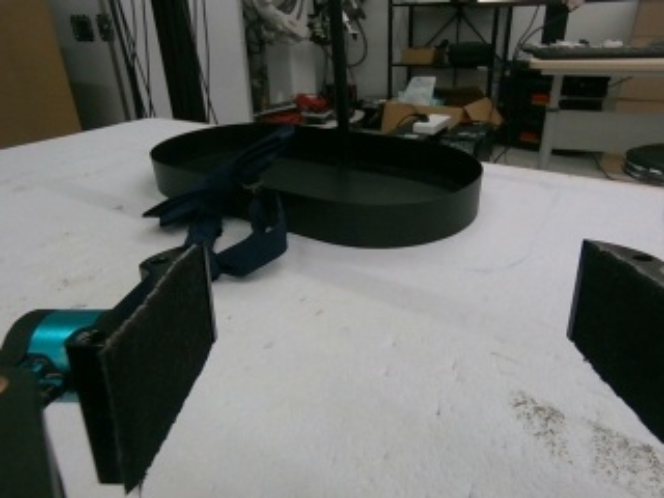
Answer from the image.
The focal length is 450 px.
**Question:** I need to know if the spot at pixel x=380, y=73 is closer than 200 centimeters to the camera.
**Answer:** no

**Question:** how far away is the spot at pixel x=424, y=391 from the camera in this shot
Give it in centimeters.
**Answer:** 17.4 centimeters, roughly.

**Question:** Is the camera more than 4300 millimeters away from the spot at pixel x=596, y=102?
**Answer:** no

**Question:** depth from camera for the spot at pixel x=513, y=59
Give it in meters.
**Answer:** Roughly 2.599 meters from the viewpoint.

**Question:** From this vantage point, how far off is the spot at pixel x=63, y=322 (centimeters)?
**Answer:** 7.2 centimeters.

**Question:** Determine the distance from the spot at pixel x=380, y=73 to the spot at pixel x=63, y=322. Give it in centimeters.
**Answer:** Approximately 345.1 centimeters.

